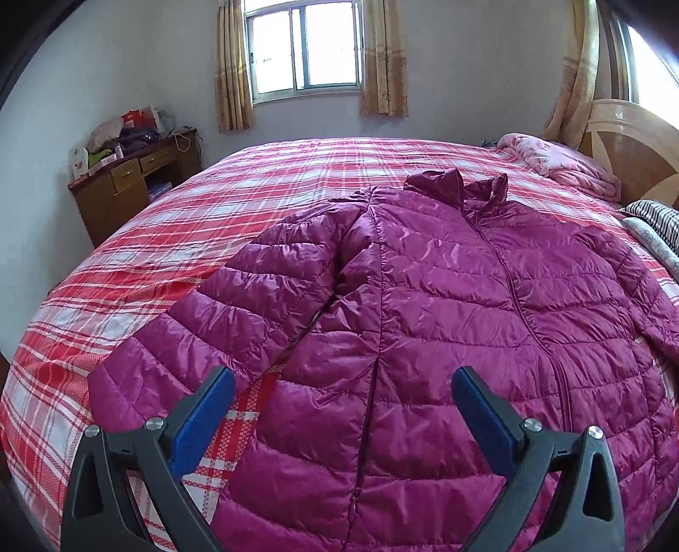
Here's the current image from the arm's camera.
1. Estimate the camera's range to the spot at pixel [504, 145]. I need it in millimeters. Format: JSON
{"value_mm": 1000}
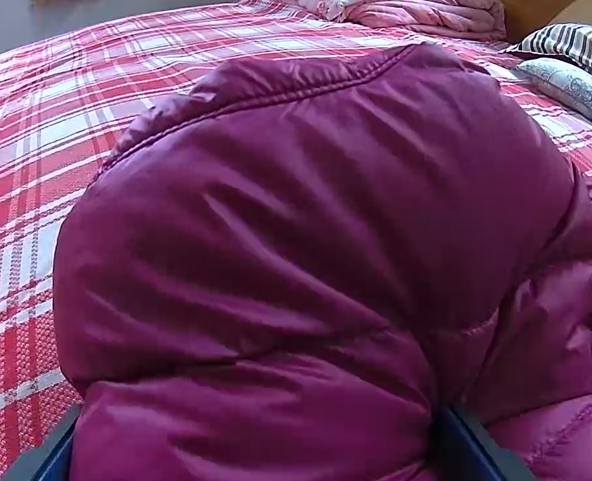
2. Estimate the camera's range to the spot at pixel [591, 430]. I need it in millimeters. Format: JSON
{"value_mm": 82}
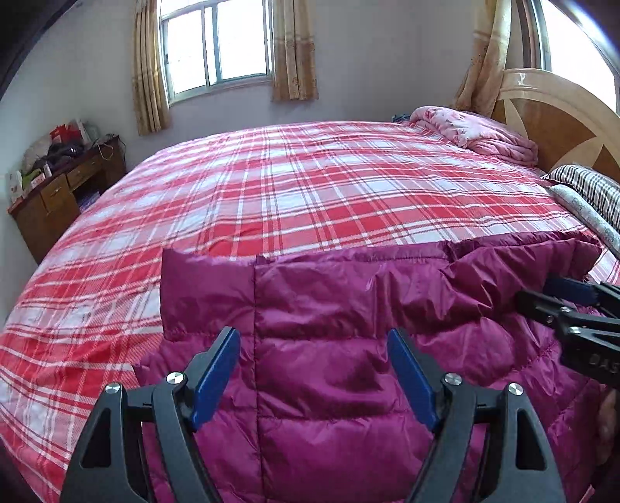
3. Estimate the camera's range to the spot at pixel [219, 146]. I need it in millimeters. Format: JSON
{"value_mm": 784}
